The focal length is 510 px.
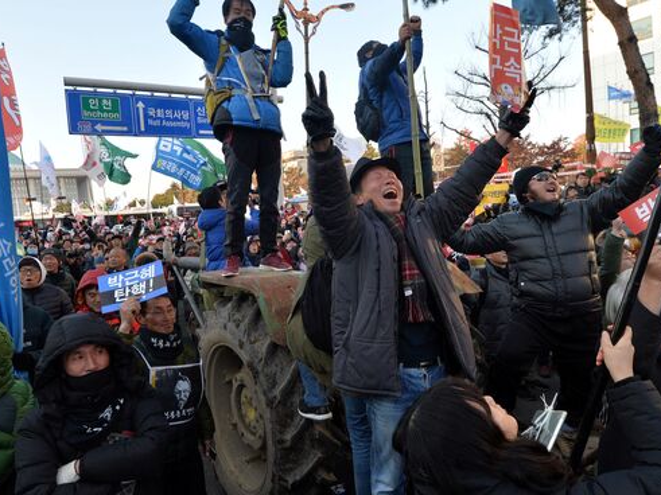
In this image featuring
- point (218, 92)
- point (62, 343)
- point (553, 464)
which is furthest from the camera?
point (218, 92)

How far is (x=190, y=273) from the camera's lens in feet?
23.2

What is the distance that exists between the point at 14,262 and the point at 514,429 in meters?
3.31

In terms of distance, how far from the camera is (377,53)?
3856mm

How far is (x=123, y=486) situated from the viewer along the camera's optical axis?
2147 mm

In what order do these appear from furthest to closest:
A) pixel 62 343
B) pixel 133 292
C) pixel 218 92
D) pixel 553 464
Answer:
1. pixel 218 92
2. pixel 133 292
3. pixel 62 343
4. pixel 553 464

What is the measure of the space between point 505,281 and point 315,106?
3.42 meters

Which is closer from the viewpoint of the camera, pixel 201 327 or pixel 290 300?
pixel 290 300

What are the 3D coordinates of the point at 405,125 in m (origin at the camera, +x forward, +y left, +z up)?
(3.78, -0.55, 0.90)

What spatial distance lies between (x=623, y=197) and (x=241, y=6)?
288cm

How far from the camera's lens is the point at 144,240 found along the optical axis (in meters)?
10.7

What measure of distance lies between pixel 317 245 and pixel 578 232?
70.4 inches

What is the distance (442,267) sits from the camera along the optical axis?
2264mm

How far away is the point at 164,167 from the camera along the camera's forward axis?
13869mm

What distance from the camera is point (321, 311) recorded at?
240cm

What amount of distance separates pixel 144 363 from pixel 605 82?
175 ft

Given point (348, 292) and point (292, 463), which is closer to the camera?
point (348, 292)

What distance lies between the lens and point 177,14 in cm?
337

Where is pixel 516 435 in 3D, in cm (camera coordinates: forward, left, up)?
(141, -51, -51)

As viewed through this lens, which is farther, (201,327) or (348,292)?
(201,327)

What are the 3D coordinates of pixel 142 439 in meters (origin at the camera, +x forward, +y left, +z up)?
(2.13, 0.80, -0.81)

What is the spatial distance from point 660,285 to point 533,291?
1.60 metres

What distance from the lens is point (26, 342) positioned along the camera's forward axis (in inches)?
157
